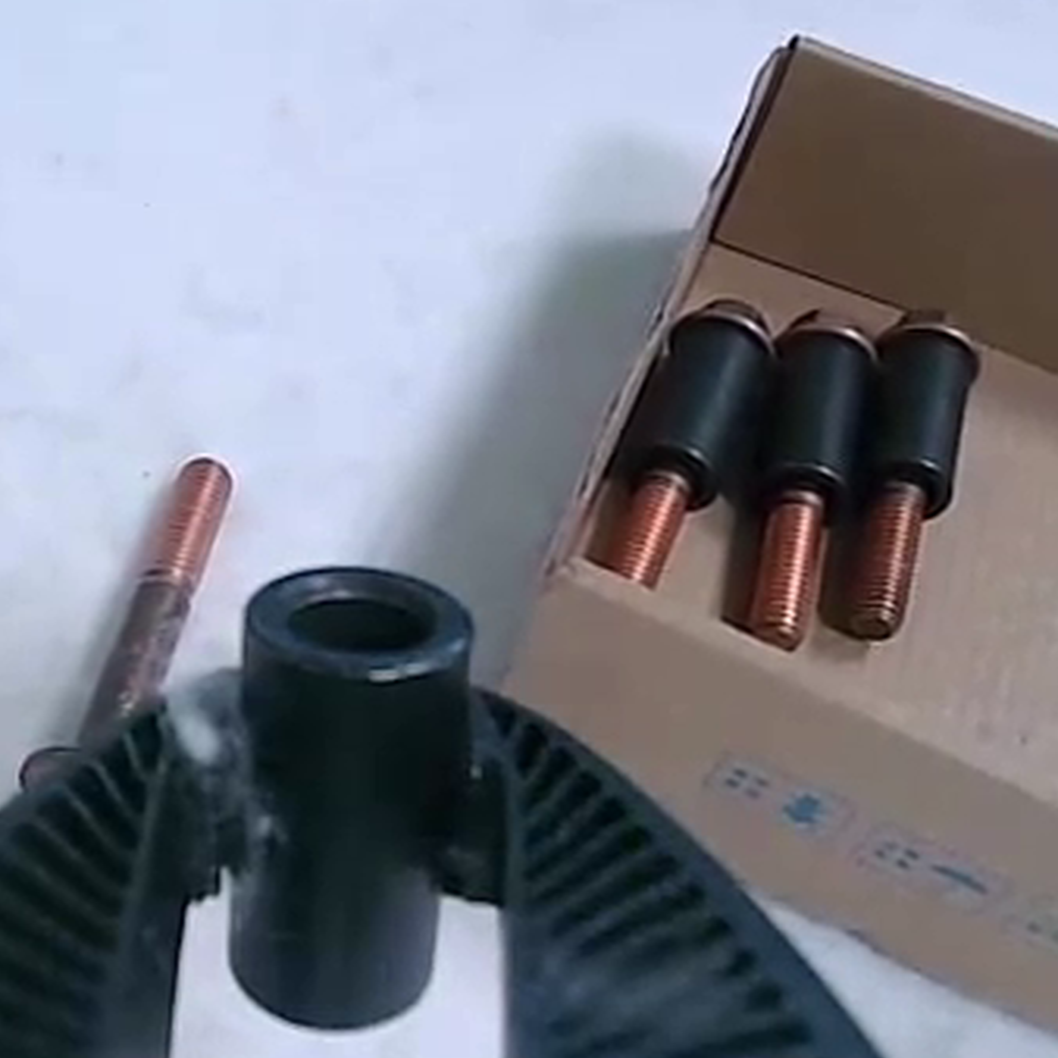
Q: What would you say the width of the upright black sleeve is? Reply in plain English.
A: Something like 0.019m.
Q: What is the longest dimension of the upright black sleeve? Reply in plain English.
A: Maybe 0.042m.
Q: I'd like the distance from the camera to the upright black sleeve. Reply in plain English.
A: 0.120m.
